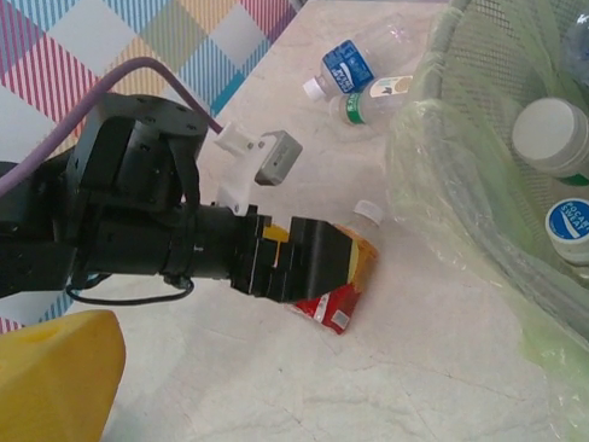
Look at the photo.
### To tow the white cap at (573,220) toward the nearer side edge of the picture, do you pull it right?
Yes

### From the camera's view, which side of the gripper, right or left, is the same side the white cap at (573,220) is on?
Right

